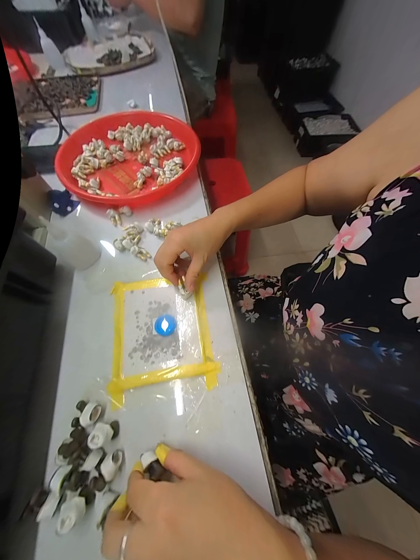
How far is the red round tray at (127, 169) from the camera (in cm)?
40.5
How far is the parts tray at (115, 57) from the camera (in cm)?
64.6
